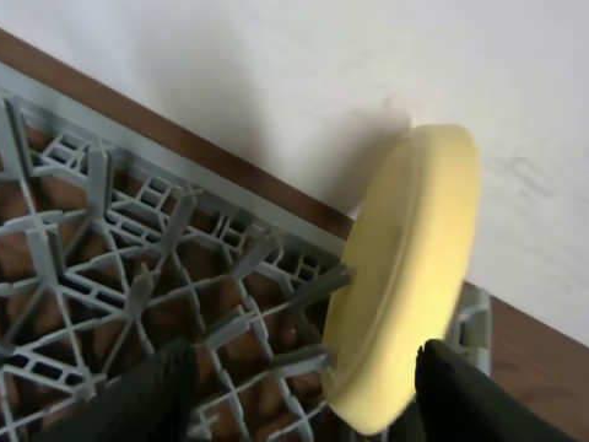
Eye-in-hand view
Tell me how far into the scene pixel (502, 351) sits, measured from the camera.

40.8 cm

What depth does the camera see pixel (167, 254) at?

28.7 cm

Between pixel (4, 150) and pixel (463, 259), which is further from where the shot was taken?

Pixel (4, 150)

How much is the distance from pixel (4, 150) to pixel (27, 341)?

11.5 cm

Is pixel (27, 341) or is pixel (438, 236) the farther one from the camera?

Pixel (27, 341)

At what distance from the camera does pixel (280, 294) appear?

31.9 cm

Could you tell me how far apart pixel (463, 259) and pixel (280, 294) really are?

17.7 cm

